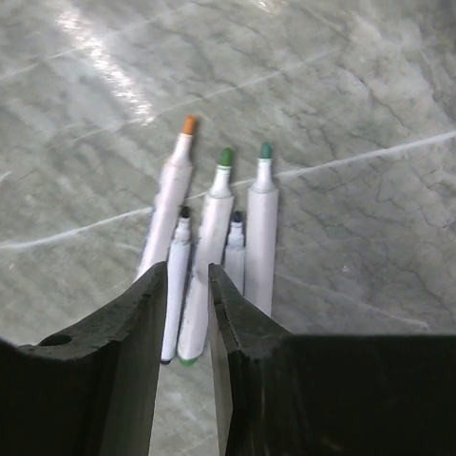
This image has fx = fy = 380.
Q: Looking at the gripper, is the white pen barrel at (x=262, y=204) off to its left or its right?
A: right
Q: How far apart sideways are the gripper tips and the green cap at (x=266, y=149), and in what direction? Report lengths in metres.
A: right 0.032
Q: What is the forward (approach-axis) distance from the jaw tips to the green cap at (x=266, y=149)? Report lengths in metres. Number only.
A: 0.040
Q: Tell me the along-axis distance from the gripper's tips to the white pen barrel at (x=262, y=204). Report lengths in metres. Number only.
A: 0.025
